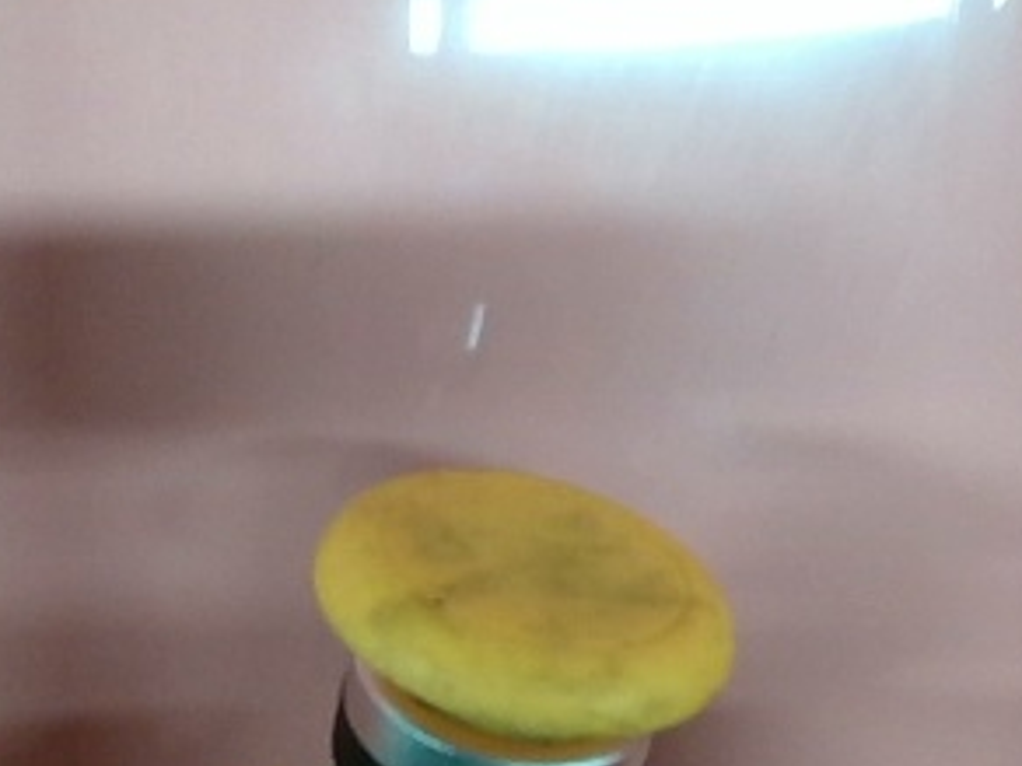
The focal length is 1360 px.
[INFO] width across the button: 40 mm
